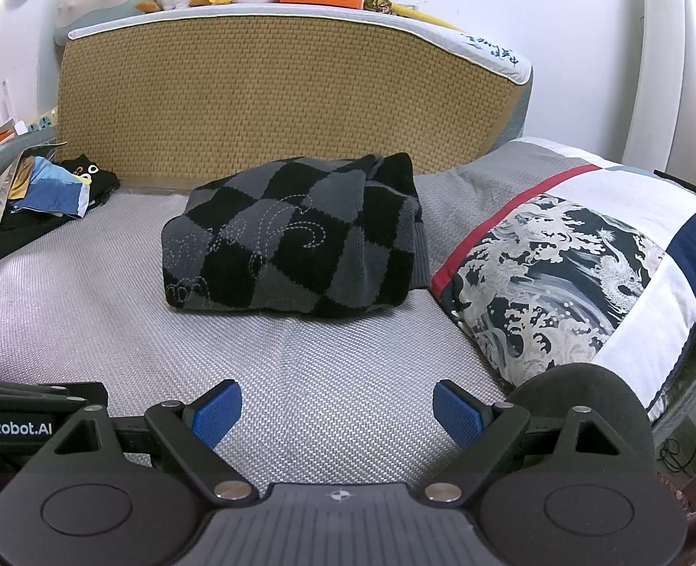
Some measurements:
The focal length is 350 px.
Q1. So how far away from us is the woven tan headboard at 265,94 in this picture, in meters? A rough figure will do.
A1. approximately 0.68 meters

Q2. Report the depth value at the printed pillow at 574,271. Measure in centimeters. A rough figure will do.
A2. approximately 30 centimeters

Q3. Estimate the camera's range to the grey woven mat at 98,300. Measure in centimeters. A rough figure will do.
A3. approximately 35 centimeters

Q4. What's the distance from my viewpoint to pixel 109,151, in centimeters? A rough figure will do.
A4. approximately 69 centimeters

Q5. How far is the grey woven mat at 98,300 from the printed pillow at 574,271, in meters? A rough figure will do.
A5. approximately 0.53 meters

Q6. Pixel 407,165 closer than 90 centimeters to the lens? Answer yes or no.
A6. yes

